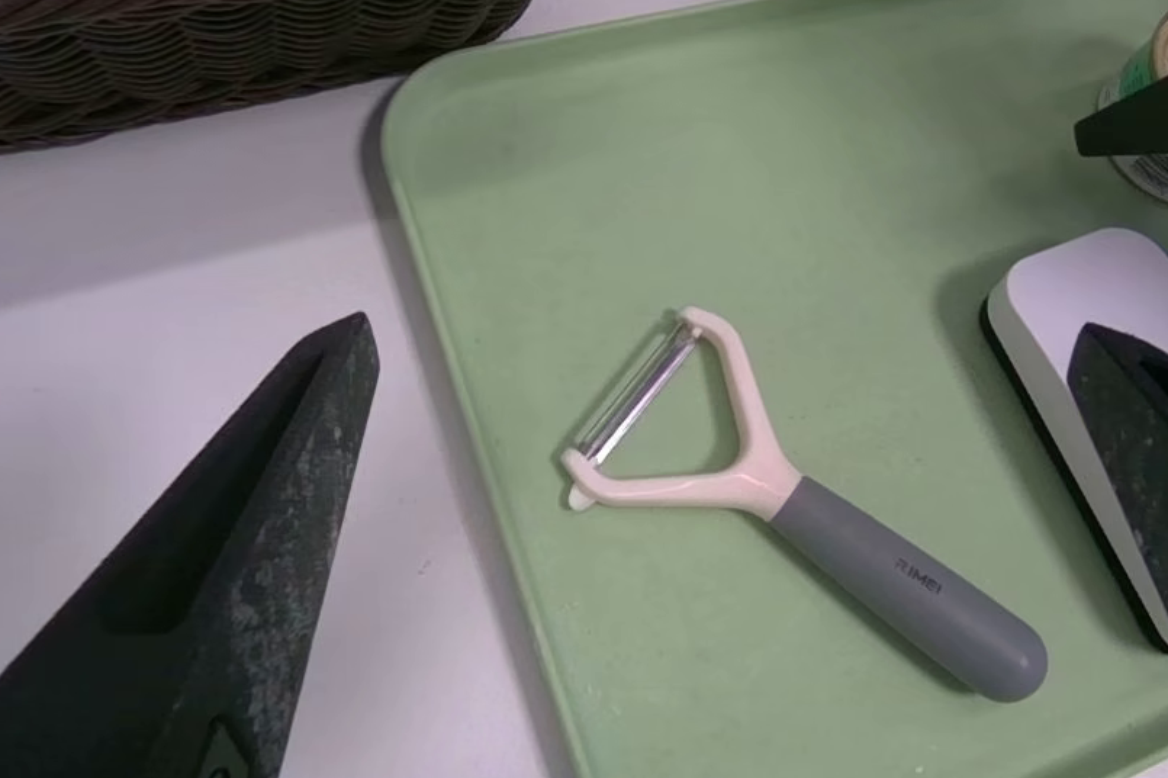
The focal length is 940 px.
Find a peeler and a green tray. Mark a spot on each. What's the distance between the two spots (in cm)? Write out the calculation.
Peeler: at (948, 619), depth ≈ 25.1 cm
Green tray: at (787, 161), depth ≈ 31.5 cm
Difference in the image plane ≈ 14.1 cm
Depth difference = 31.5 − 25.1 = 6.4 cm
Total distance = √(difference in the image plane² + depth difference²) = √(14.1² + 6.4²) = 15.5 cm
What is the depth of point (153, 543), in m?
0.081
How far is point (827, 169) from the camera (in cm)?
31.6
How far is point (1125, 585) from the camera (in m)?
0.284
